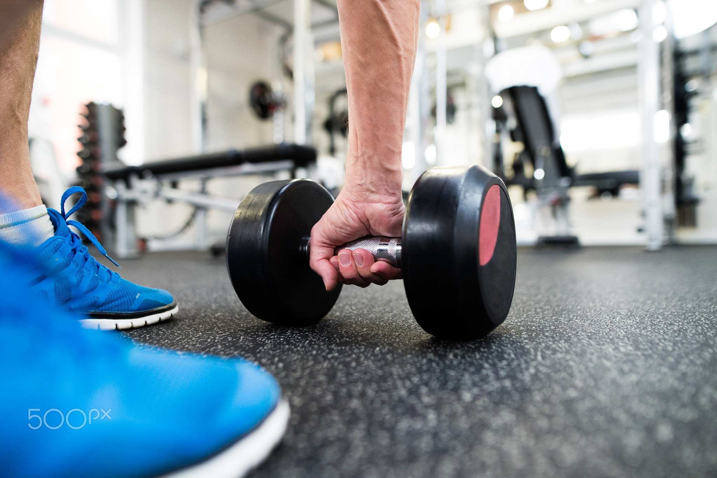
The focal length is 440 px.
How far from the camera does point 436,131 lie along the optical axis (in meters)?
3.49

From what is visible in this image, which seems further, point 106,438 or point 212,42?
point 212,42

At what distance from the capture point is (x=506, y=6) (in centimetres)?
425

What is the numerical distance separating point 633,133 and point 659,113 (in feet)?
8.61

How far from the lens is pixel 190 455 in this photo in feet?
0.85

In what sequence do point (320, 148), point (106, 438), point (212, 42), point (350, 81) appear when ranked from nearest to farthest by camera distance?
point (106, 438), point (350, 81), point (212, 42), point (320, 148)

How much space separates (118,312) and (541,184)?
2.71 meters

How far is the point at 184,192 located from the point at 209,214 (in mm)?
2223

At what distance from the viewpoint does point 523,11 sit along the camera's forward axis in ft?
14.2

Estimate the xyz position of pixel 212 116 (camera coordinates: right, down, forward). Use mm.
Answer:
(-1576, -1323, 4770)

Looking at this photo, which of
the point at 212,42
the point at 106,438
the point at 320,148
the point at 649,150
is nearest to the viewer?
the point at 106,438

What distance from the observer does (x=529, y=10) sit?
431 cm

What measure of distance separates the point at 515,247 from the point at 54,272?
63cm

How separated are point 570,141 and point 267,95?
146 inches

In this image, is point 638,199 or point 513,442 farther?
point 638,199

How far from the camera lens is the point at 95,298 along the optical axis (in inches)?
26.5

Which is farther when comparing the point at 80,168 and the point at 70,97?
the point at 70,97

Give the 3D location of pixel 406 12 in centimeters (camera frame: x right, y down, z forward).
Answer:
(7, -31, 60)

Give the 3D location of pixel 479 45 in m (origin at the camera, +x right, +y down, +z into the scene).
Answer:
(0.88, -1.42, 3.22)

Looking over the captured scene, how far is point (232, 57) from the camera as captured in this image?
196 inches

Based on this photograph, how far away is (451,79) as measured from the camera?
19.4 feet

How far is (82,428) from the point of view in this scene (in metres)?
0.26

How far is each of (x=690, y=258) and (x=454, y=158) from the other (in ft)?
13.1
